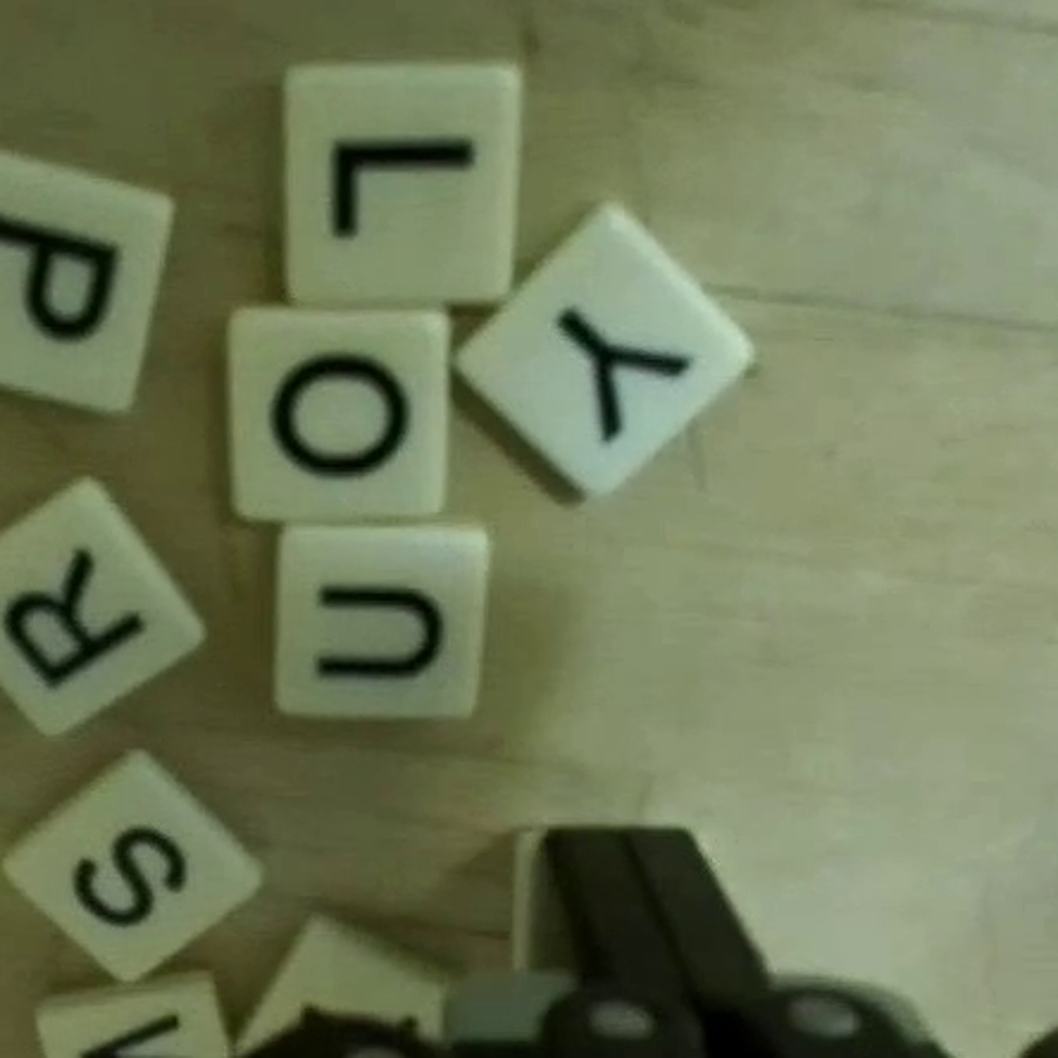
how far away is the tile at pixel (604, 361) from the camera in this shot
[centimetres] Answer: 14.8
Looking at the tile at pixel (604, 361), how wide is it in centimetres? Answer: 1.9
